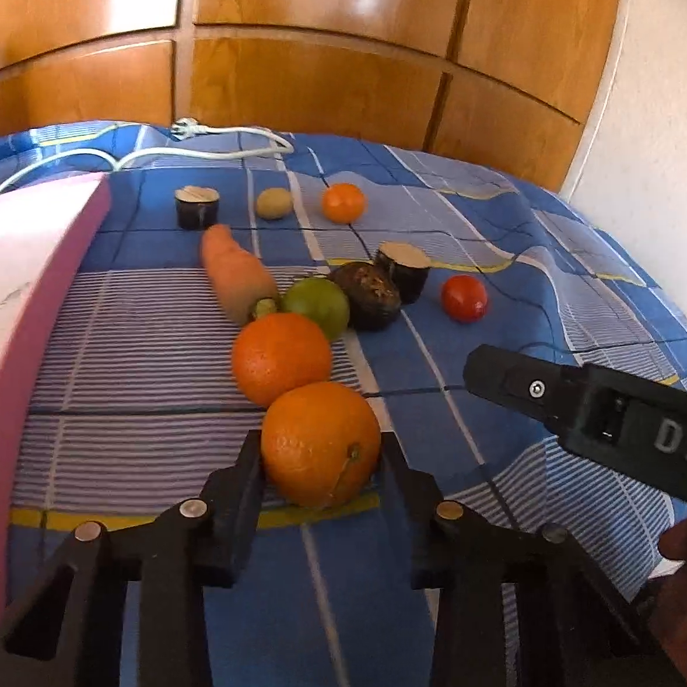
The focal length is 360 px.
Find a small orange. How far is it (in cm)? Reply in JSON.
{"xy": [321, 433], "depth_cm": 9.9}
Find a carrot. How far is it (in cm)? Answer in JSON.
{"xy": [239, 278], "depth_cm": 16.4}
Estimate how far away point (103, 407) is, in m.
0.127
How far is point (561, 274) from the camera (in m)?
0.291
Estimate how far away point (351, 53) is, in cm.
37.2
